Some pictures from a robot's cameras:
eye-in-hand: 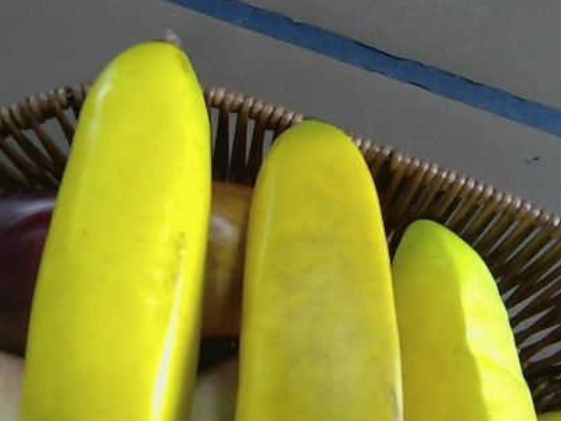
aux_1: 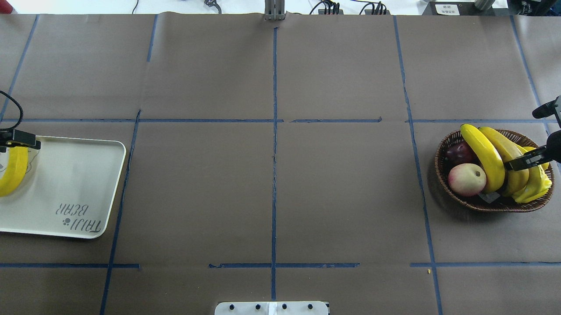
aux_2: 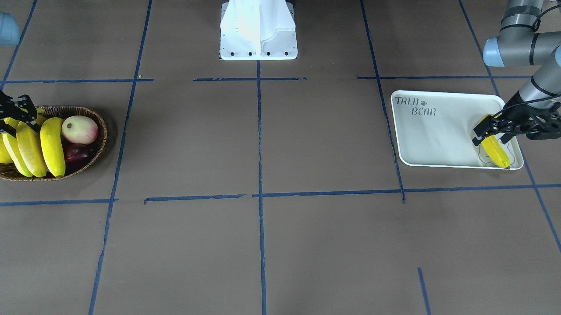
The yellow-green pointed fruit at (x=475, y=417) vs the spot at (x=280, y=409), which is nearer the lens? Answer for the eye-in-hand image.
spot at (x=280, y=409)

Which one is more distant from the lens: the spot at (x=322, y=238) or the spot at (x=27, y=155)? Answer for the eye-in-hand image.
spot at (x=27, y=155)

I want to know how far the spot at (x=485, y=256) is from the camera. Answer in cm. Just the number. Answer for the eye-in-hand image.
21.8

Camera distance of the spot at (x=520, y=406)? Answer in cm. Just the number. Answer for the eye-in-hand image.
15.8

